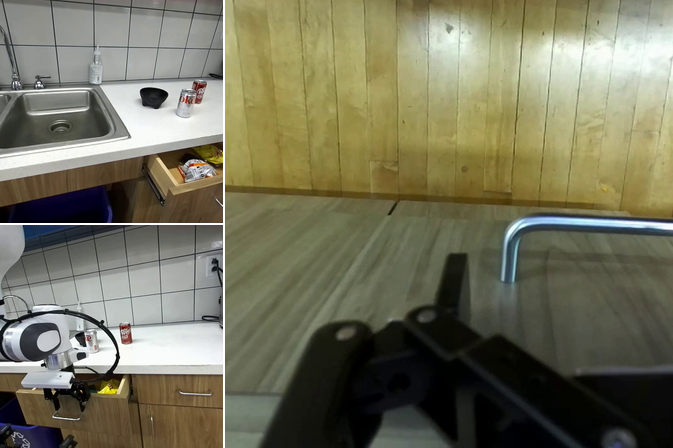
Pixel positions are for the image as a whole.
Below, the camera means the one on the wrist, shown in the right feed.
Q: Would you say the point at 625,26 sits under 40 cm away from the camera?
A: No
Q: How far does the point at 452,205 lie from the point of view of this shot? No need to be exact.
A: The point at 452,205 appears at a camera distance of 87 cm.
Q: In three-dimensional space, how far apart are the point at 625,26 and the point at 668,186? No need to be exact.
A: From the point at 625,26 to the point at 668,186 it is 33 cm.
